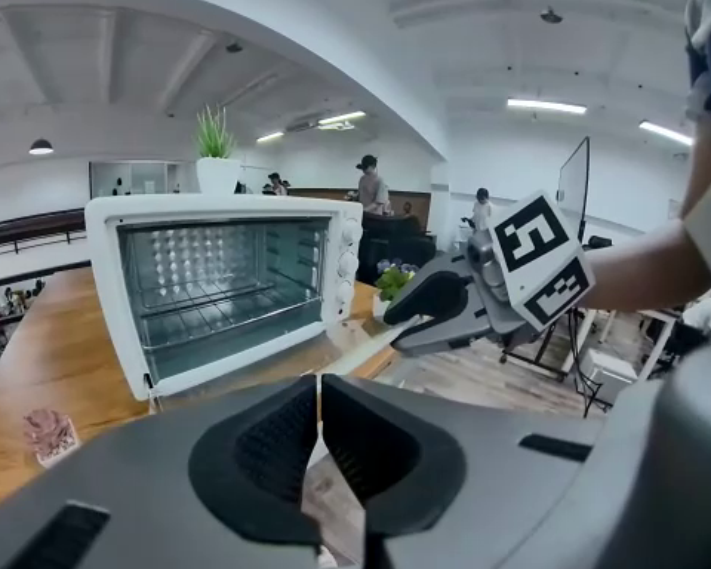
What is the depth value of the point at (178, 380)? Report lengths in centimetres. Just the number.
23.8
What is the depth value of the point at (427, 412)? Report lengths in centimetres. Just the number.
7.4
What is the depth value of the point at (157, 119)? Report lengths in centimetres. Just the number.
292.5
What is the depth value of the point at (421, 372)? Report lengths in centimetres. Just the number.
150.4
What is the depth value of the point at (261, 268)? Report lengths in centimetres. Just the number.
54.3
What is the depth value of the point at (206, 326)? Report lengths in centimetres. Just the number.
37.1
